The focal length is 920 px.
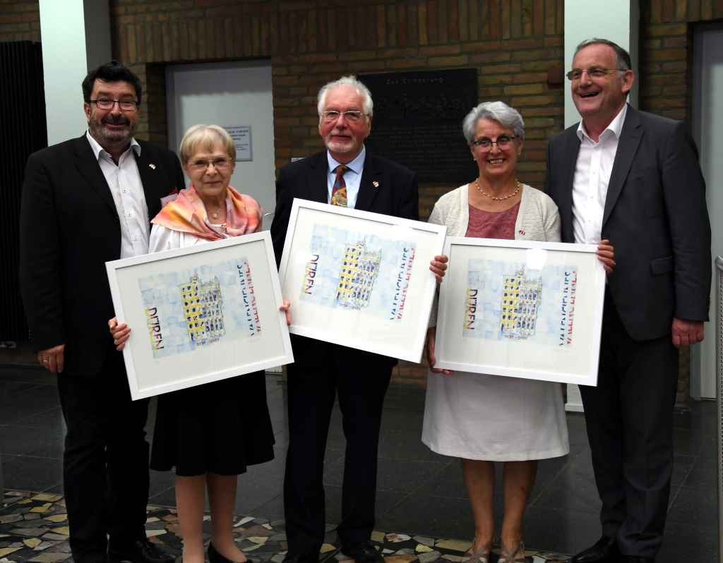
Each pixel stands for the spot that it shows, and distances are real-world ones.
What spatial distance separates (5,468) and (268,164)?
363 cm

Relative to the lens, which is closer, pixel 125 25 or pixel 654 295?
pixel 654 295

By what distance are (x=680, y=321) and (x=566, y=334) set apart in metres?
0.51

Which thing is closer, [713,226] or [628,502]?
[628,502]

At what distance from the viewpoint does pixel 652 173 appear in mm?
3938

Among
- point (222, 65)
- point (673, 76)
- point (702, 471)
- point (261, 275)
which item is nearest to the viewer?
point (261, 275)

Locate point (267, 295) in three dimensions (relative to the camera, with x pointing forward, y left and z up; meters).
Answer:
(3.88, 0.39, -0.06)

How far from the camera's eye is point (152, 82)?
8.47 metres

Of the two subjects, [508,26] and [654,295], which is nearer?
[654,295]

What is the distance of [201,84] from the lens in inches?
334

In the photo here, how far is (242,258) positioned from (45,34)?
17.4ft

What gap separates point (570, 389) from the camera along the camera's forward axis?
271 inches

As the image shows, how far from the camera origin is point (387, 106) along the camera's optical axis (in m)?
7.55

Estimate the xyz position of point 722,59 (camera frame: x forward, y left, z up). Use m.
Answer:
(6.77, -2.65, 1.63)

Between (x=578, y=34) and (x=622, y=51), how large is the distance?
2783mm

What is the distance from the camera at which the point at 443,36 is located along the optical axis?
7.38 metres

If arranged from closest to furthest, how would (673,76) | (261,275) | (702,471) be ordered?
1. (261,275)
2. (702,471)
3. (673,76)

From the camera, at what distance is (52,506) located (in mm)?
5137

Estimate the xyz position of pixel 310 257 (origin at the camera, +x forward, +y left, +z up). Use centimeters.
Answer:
(396, 22, 10)

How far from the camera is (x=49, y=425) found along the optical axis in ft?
22.8

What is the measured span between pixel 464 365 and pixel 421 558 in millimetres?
1023

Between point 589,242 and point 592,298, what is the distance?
0.99 ft

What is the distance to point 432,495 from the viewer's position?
205 inches
